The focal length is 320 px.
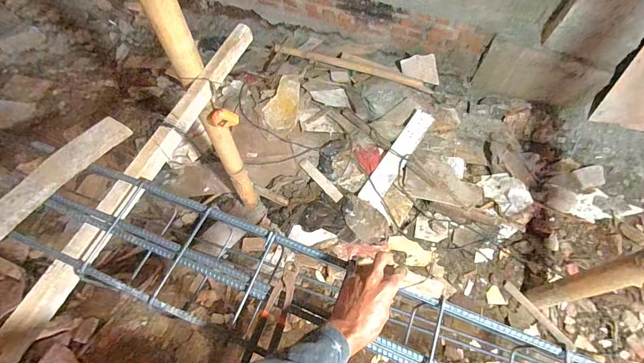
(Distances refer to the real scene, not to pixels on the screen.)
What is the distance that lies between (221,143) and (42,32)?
188.1 centimetres

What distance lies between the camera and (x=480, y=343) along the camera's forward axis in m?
1.260

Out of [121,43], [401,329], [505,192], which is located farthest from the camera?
[121,43]

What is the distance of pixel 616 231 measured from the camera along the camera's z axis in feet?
4.730

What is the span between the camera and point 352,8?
189.5 centimetres

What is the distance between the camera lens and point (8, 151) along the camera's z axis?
5.967 ft

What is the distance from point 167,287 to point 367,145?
109.4 centimetres

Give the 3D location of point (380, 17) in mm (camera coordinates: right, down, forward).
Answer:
(335, -934, 1847)

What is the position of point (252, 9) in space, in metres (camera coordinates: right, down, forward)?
(-0.441, -1.087, 2.056)

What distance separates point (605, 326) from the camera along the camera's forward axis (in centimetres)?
122.4

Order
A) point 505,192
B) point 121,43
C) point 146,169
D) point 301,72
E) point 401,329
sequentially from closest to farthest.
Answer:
point 146,169 → point 401,329 → point 505,192 → point 301,72 → point 121,43

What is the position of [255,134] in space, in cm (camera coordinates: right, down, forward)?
(-31.9, -22.5, 155.9)

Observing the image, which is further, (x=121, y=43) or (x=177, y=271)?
(x=121, y=43)

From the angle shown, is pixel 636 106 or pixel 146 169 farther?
pixel 636 106

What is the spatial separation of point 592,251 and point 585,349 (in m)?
0.442

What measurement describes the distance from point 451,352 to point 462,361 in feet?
0.143

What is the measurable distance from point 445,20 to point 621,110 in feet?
3.193

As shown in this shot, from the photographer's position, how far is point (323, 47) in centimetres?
190.2

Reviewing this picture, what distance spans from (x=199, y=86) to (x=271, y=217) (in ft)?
2.683

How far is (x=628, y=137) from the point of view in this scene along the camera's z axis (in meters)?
1.634

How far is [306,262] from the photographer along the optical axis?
4.588 feet

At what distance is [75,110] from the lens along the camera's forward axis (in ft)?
6.521
